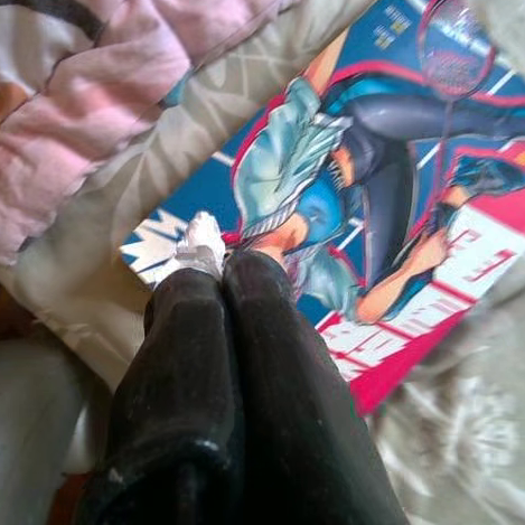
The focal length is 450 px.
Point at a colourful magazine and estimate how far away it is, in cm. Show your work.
Position in the image: (400, 175)
Edges: (269, 104), (466, 312)
Size in the image = sqrt((466 - 269)^2 + (312 - 104)^2) = 286 px
Actual size: about 13.8 cm
Distance from the camera = focal length * actual size / size in the image = 450 * 13.8 / 286 = 21.7 cm
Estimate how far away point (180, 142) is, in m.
0.217
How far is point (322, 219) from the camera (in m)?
0.213
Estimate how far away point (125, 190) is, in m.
0.223
